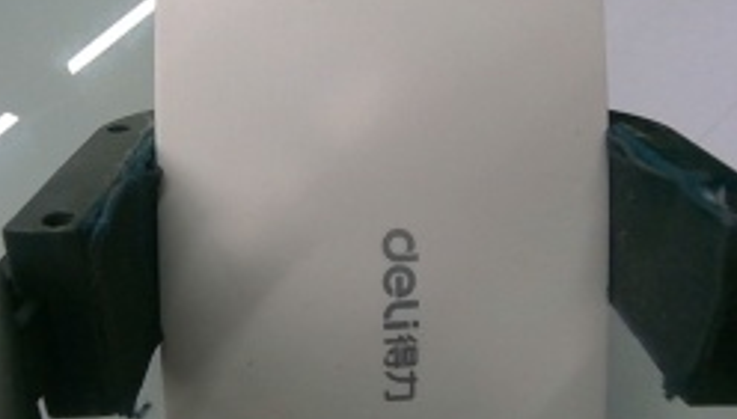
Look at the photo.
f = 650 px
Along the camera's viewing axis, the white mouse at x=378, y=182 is 97 millimeters out.
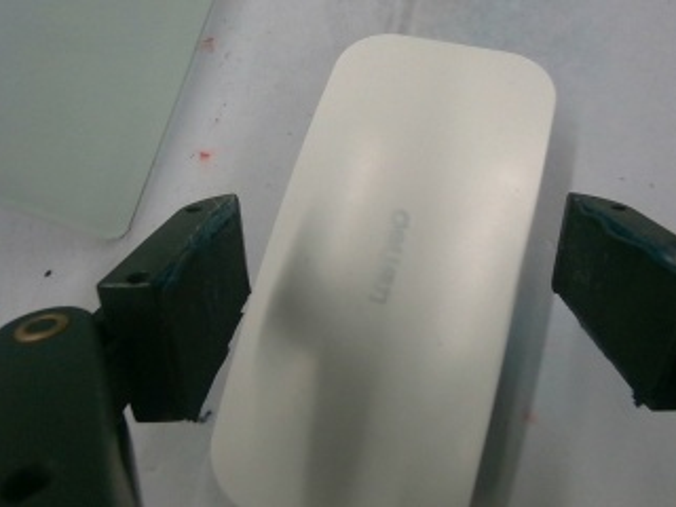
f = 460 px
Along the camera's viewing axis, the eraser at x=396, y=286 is 108 millimeters out.
